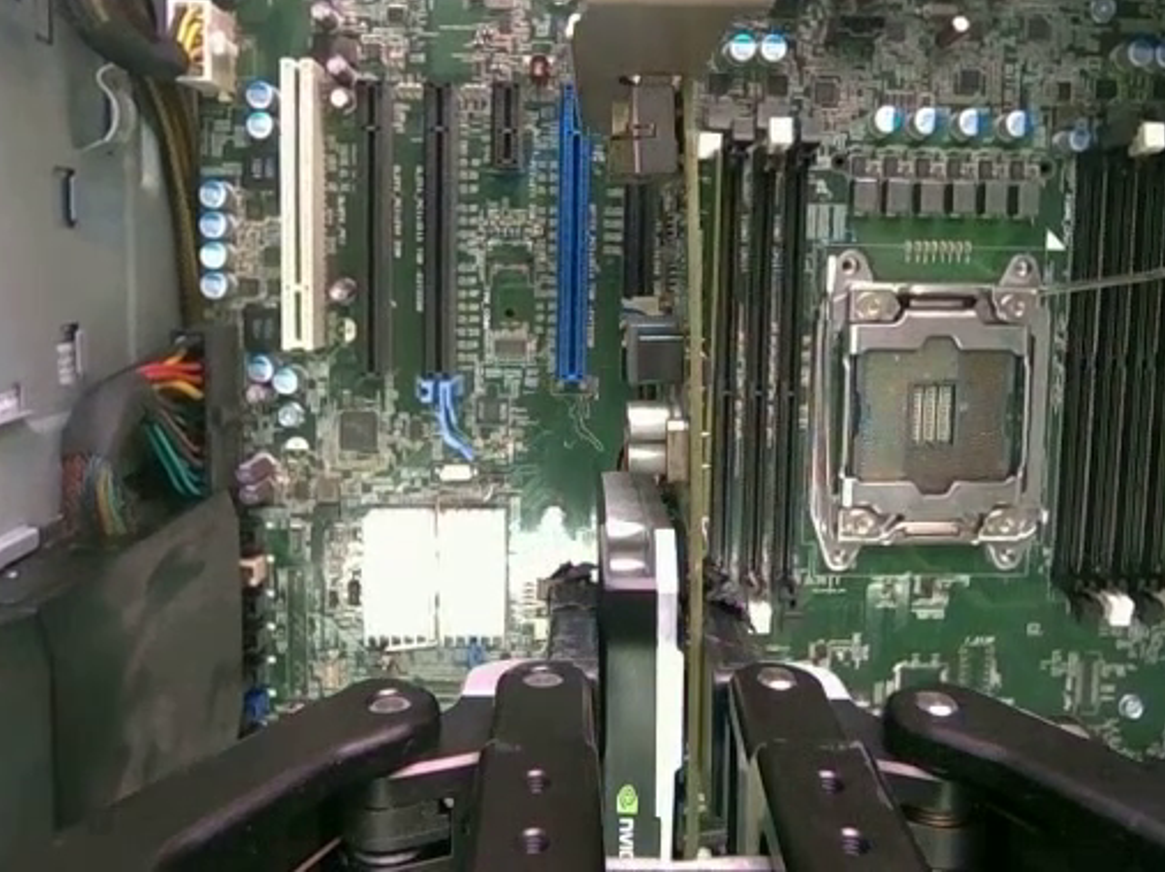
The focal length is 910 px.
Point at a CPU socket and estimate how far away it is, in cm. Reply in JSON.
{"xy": [931, 376], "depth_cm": 28.8}
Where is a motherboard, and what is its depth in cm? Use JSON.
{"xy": [433, 268], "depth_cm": 28.1}
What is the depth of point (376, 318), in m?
0.282
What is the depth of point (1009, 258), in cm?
28.8
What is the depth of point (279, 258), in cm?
28.0
